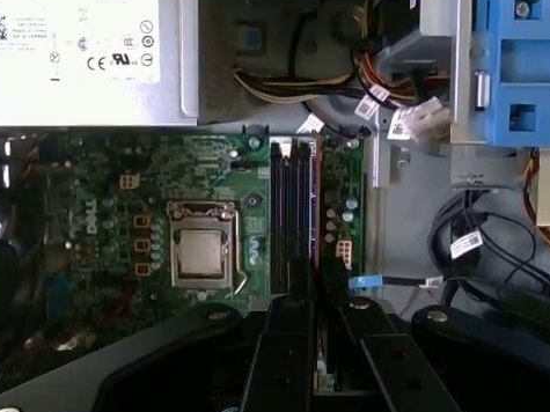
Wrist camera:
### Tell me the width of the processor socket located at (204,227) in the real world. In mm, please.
51

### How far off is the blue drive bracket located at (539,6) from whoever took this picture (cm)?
17.8

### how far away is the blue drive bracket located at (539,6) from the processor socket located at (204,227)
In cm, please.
25.2

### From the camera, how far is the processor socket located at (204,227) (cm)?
34.0

